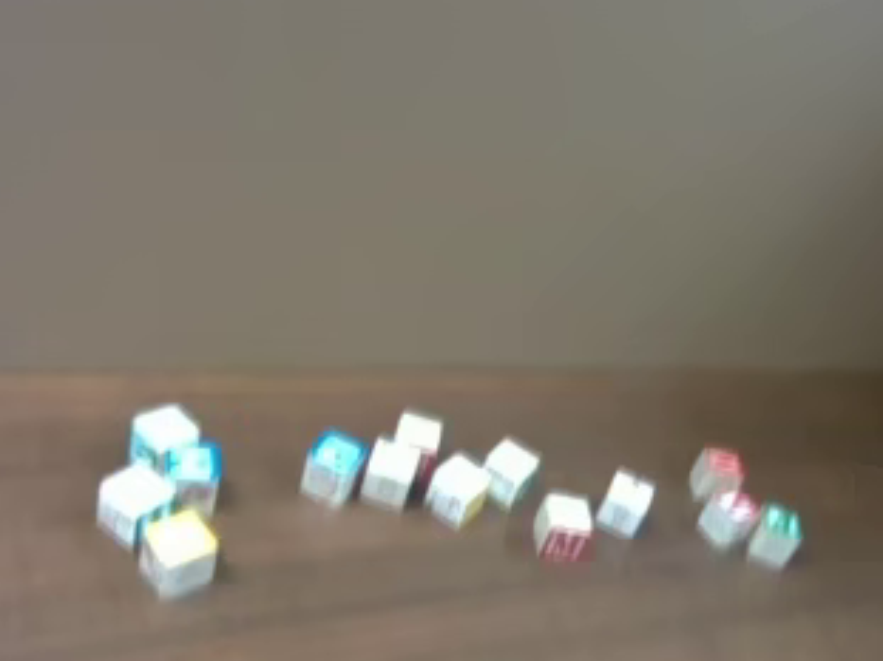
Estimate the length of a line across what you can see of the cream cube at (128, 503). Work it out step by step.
Real span ≈ 4.0 cm
Endpoints: (106, 528), (156, 474)
Span in the image = √((156 - 106)² + (528 - 474)²) = 74 px
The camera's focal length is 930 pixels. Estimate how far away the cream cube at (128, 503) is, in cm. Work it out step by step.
Distance = focal length · real span / span in the image = 930 · 4.0 / 74 = 50.3 cm
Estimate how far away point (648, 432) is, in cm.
78.8
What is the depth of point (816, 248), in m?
0.855
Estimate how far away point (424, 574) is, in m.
0.583
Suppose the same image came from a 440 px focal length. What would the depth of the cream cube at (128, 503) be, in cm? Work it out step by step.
Distance = focal length · real span / span in the image = 440 · 4.0 / 74 = 23.8 cm
